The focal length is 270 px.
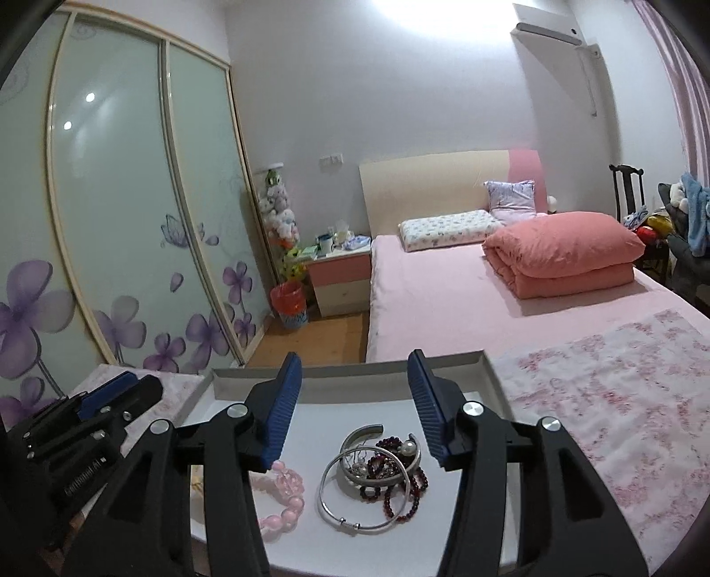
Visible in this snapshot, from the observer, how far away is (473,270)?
122.0cm

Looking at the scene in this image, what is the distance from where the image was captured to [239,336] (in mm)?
1639

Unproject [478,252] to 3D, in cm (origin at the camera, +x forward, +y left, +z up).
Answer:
(139.9, -68.4, 19.9)

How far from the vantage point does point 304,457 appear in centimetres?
20.9

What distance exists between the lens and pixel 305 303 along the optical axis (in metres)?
1.950

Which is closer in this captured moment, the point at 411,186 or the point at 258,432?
the point at 258,432

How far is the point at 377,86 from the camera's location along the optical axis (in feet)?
5.350

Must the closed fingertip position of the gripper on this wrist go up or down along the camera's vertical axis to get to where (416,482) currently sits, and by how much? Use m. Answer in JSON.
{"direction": "down", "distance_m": 0.111}

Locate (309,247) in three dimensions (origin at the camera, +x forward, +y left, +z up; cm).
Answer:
(203.2, 33.5, 30.8)

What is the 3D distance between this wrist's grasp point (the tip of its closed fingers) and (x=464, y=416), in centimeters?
6.5

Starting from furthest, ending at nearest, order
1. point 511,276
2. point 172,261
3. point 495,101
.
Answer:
point 495,101 > point 172,261 > point 511,276

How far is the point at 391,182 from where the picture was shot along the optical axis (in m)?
1.856

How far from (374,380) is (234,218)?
5.952 feet

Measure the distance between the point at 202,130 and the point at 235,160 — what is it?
44.0 cm

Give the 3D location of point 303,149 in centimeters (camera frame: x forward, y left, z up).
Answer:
(187.1, 38.6, 105.2)

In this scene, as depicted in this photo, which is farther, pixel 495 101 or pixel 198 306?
pixel 495 101

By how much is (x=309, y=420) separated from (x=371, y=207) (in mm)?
1841

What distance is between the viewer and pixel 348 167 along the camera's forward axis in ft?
6.240

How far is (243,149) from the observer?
6.142 ft

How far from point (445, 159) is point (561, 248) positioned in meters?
1.242

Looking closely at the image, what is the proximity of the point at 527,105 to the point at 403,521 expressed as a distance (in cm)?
254.1

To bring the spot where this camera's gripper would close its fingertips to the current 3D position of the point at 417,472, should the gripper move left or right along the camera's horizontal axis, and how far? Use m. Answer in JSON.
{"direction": "right", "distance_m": 0.048}

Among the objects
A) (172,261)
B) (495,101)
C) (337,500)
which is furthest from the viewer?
(495,101)

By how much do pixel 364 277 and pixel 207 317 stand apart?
1.035 m

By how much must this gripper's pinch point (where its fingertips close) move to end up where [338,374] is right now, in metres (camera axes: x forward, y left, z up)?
(0.151, 0.018, -0.055)

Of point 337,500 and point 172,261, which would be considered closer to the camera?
point 337,500

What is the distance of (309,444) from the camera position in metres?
0.224
